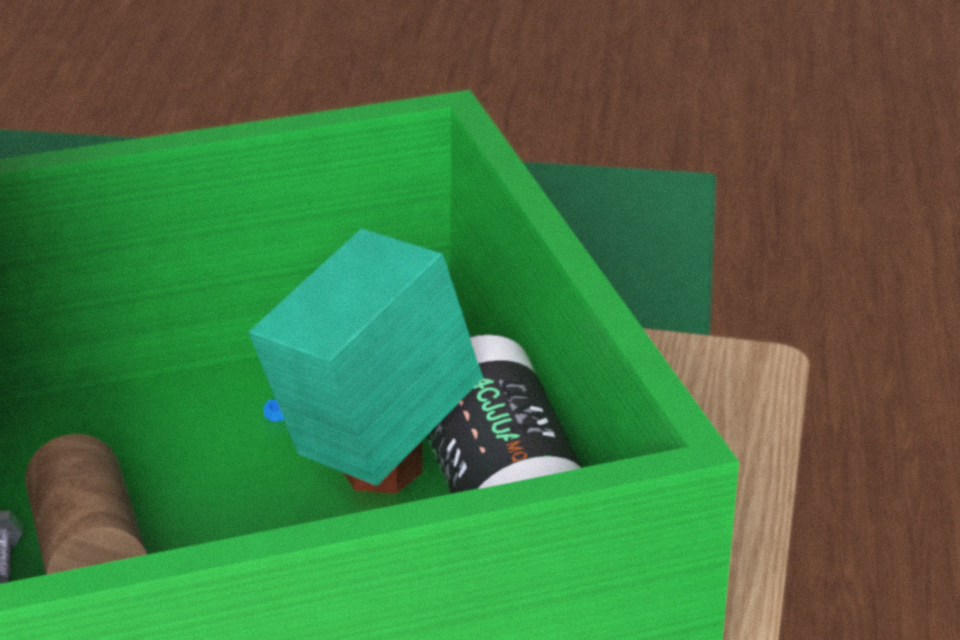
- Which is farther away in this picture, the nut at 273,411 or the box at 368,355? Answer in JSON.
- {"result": "nut"}
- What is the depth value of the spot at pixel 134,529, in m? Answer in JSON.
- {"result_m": 0.843}
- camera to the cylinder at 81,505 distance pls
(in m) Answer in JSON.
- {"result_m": 0.843}
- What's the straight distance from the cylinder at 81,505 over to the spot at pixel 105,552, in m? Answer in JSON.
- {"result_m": 0.023}
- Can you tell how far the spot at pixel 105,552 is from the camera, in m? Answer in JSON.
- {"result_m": 0.833}
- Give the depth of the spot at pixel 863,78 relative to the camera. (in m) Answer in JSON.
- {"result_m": 3.101}
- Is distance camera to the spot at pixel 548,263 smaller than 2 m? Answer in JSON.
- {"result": true}
